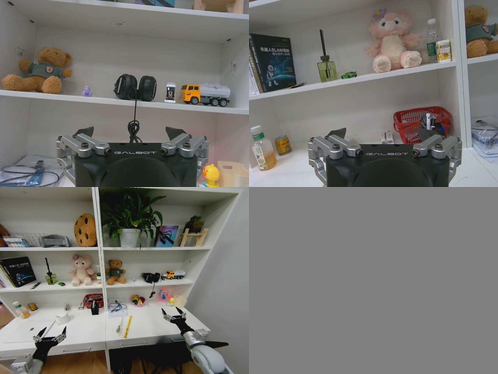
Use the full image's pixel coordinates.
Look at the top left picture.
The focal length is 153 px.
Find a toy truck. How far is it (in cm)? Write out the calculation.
Position in the image: (205, 95)
Opposite edges: (180, 92), (229, 96)
Span in pixels = √((229 − 180)² + (96 − 92)²) = 49 px
True span ≈ 20.2 cm
Distance = focal length × true span / span in pixels = 153 × 20.2 / 49 = 63.1 cm
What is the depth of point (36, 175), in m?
0.574
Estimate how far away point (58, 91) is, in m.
0.578
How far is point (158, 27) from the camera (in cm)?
66.1
